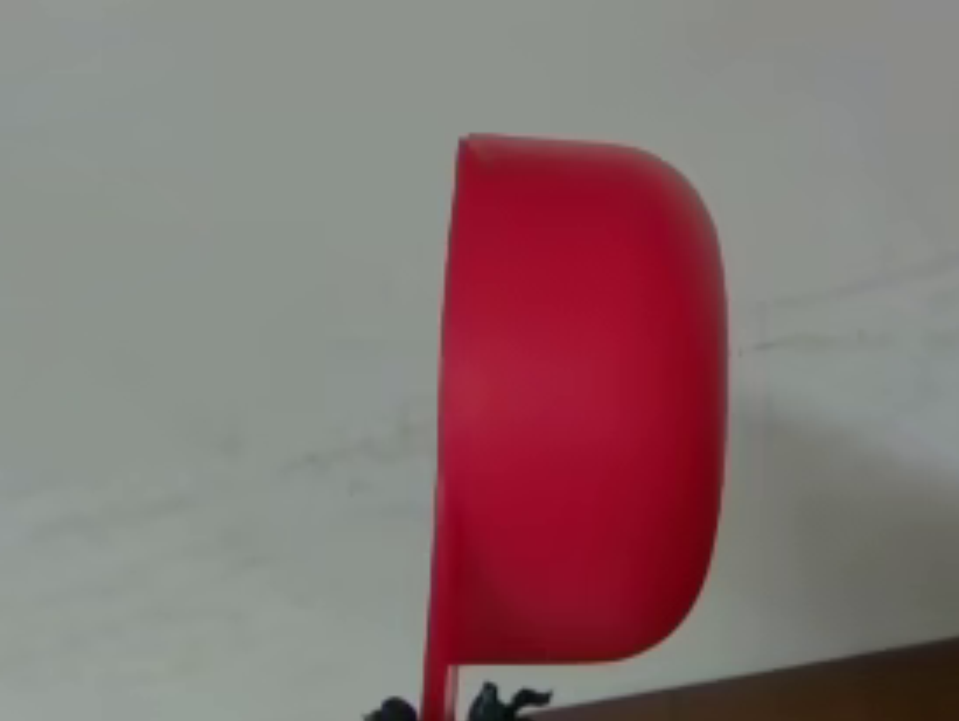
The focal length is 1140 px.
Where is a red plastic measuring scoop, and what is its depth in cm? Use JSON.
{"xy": [582, 369], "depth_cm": 9.3}
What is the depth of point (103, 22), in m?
0.336
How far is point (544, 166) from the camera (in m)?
0.104
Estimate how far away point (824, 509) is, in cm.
39.5
